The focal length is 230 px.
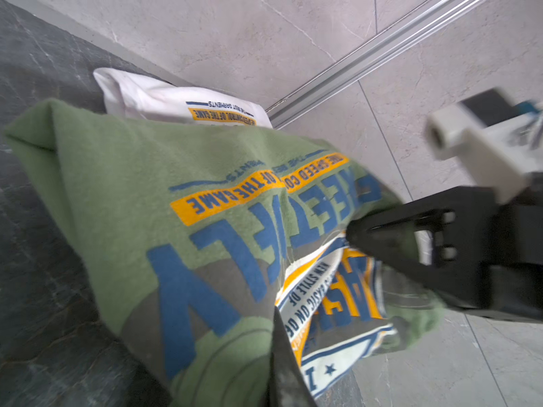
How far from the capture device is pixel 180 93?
0.200 metres

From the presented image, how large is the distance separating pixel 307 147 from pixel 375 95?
281 millimetres

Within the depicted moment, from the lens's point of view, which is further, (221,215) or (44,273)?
(44,273)

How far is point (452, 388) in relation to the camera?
15.66 inches

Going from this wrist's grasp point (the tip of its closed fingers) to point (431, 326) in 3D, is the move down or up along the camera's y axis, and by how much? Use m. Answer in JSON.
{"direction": "down", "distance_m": 0.023}

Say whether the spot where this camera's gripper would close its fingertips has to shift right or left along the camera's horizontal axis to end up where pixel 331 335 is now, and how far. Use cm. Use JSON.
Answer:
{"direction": "right", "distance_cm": 4.3}

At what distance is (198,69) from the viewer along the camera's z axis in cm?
27.4

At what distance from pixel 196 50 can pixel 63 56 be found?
0.135 m

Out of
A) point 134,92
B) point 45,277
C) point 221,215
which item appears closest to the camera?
point 221,215

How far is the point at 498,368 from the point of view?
376mm

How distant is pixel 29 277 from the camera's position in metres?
0.099

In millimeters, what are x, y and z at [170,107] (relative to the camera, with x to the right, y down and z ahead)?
(-87, -77, 185)

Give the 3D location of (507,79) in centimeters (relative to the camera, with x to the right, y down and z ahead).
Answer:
(31.2, -15.5, 32.5)

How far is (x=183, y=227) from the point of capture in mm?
72

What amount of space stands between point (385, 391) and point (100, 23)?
2.073ft

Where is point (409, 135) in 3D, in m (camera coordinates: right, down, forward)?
(0.215, -0.100, 0.375)

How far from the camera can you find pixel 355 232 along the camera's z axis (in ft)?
0.540

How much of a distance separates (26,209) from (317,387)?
0.177 metres

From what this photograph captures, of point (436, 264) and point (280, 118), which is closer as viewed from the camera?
point (436, 264)

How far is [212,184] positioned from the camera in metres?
0.093

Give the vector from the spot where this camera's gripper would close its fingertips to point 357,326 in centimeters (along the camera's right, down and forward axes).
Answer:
(6.0, 2.1, 4.9)

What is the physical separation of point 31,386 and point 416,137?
0.465 m

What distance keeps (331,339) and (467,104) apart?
0.176m

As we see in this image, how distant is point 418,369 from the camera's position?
16.21 inches

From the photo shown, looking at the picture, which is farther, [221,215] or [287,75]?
[287,75]

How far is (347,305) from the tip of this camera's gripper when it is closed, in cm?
7.6

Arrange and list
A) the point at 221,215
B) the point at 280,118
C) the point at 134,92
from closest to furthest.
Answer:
1. the point at 221,215
2. the point at 134,92
3. the point at 280,118
